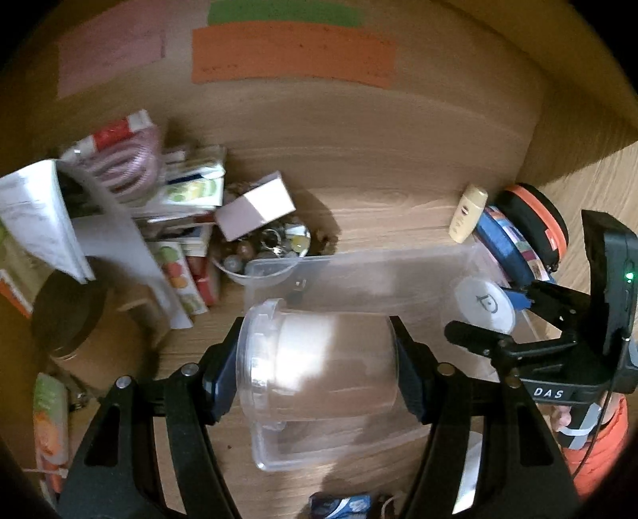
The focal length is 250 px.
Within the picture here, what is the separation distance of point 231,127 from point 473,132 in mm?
324

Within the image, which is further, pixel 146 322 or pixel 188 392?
pixel 146 322

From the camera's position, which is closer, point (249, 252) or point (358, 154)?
point (249, 252)

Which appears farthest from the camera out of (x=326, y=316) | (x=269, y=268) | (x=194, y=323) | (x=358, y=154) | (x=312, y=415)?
(x=358, y=154)

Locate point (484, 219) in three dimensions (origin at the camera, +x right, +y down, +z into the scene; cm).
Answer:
(26.8, -6.2, 32.7)

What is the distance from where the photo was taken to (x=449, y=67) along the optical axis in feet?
0.649

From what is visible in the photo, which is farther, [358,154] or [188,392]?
[358,154]

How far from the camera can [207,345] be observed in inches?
8.60

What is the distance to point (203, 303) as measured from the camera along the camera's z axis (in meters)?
0.228

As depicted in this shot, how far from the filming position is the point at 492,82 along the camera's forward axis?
0.209 metres

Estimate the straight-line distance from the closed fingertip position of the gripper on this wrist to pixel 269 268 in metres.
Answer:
0.096

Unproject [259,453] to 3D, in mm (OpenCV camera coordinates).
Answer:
(-33, 109, 102)

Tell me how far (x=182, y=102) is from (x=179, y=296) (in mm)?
192

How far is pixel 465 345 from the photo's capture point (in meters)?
0.143

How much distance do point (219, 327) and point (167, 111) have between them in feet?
0.764

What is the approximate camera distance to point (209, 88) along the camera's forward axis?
0.179 m

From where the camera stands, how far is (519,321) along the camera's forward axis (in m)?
0.178

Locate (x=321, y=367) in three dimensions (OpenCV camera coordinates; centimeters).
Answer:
(0.1, 4.2, 8.8)

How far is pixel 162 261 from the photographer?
172 millimetres

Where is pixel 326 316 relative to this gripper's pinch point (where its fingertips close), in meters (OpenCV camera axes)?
(0.004, -0.009, -0.024)

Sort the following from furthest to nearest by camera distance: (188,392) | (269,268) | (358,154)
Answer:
(358,154)
(269,268)
(188,392)

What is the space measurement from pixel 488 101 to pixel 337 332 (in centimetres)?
37.2

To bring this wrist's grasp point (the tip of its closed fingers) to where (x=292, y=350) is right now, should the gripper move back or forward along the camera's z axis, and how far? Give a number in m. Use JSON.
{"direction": "back", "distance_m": 0.040}

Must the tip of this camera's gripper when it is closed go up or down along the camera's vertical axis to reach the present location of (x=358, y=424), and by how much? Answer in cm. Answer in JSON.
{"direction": "down", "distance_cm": 10.9}

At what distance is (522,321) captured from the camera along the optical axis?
0.576 ft

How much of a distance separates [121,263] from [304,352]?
0.533 feet

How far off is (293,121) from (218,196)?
123mm
